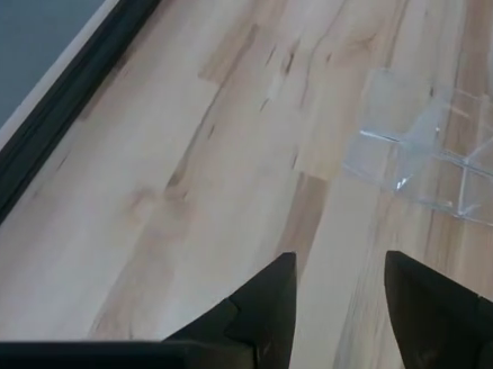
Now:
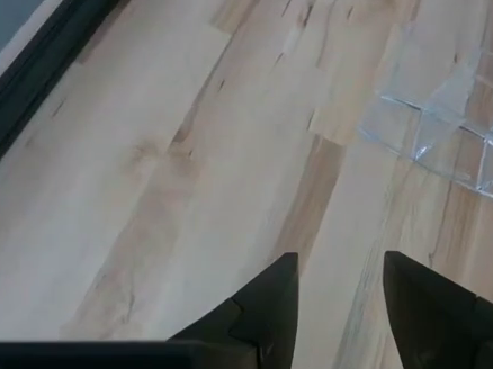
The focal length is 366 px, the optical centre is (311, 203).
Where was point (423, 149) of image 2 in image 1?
[404, 179]
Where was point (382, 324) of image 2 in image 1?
[372, 350]
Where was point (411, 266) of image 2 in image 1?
on the gripper
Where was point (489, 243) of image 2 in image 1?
[473, 266]
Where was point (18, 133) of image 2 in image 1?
[27, 185]
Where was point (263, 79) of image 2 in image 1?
[251, 123]
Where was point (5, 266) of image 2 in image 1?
[12, 309]
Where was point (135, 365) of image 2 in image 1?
on the gripper
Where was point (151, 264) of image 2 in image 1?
[148, 302]
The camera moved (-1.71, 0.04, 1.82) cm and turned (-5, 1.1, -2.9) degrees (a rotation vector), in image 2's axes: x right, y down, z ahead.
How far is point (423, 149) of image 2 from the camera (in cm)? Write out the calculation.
In image 1: (404, 179)
Lens distortion: small
Without the rotation = (404, 179) rotated by (5, -1.1, 2.9) degrees = (399, 151)
Parallax in x = 399 - 423 = -24 px
Pixels from centre = 399 - 311 = 88 px
Depth = (focal length * move right - pixels from centre * move ahead) / parallax = (366 * (-1.71) - 88 * 1.82) / (-24) = (-625.86 - 160.16) / (-24) = -786.02 / (-24) = 32.8 cm
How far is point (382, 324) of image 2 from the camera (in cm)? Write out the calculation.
In image 1: (372, 350)
Lens distortion: small
Without the rotation = (372, 350) rotated by (5, -1.1, 2.9) degrees = (357, 316)
Parallax in x = 357 - 382 = -25 px
Pixels from centre = 357 - 311 = 46 px
Depth = (focal length * move right - pixels from centre * move ahead) / parallax = (366 * (-1.71) - 46 * 1.82) / (-25) = (-625.86 - 83.72) / (-25) = -709.58 / (-25) = 28.4 cm
